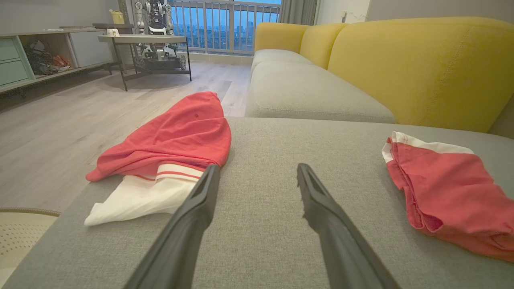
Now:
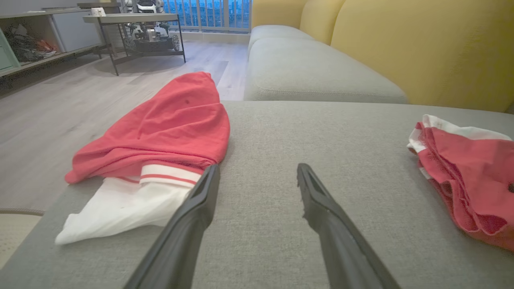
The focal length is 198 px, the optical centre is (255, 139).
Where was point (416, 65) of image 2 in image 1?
[403, 89]
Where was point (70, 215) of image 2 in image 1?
[95, 204]
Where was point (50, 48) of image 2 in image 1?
[65, 63]
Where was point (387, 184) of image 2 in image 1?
[362, 187]
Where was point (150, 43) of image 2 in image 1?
[158, 62]
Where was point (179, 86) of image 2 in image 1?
[190, 102]
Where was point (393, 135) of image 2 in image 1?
[373, 148]
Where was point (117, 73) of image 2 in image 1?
[126, 88]
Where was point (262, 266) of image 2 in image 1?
[253, 245]
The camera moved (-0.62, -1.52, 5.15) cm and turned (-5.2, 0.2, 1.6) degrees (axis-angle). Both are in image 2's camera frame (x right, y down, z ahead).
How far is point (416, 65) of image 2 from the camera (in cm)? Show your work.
In image 1: (403, 89)
Lens distortion: too large to triangulate
Estimated depth ≈ 64.1 cm
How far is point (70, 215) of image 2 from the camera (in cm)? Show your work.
In image 1: (95, 204)
Lens distortion: too large to triangulate
Estimated depth ≈ 20.3 cm
